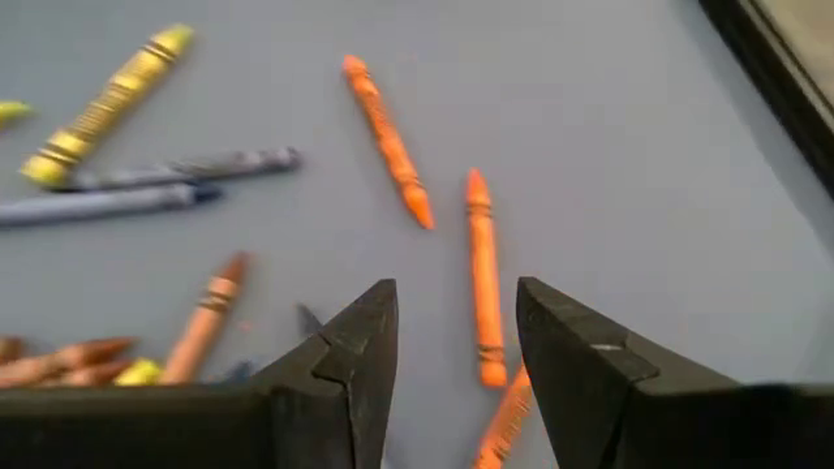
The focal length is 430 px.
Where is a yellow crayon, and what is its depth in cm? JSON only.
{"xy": [73, 141], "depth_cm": 16.2}
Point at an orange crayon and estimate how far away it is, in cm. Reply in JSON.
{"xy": [388, 142], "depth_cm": 18.9}
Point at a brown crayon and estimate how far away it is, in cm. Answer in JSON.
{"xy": [201, 332], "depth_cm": 14.5}
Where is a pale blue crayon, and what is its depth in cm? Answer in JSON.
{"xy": [50, 209], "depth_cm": 15.3}
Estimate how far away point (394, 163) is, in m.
0.19
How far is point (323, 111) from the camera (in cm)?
19.6
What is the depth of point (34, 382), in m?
0.13
